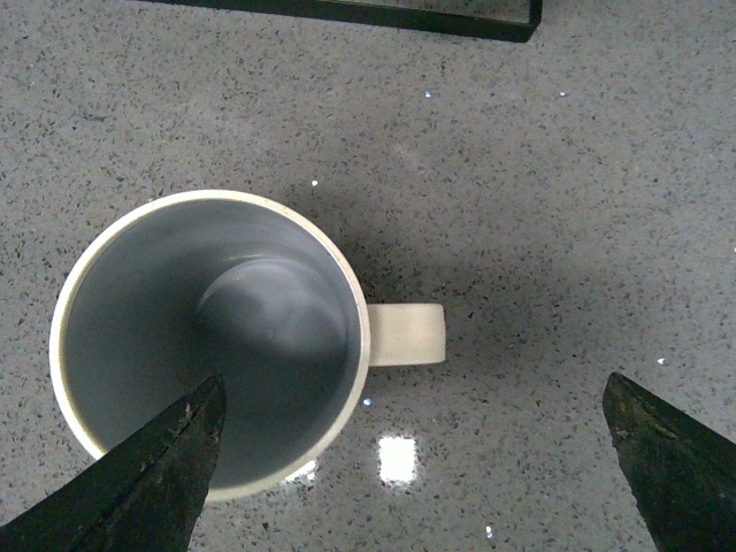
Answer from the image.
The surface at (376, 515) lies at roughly 0.207 meters from the camera.
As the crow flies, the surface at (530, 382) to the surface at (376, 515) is 0.095 meters.
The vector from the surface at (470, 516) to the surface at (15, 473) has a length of 0.204 meters.
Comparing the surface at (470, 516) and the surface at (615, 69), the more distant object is the surface at (615, 69).
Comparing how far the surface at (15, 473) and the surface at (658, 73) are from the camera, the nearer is the surface at (15, 473).
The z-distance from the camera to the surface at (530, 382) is 0.218 meters.
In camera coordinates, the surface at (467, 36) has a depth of 0.238 meters.
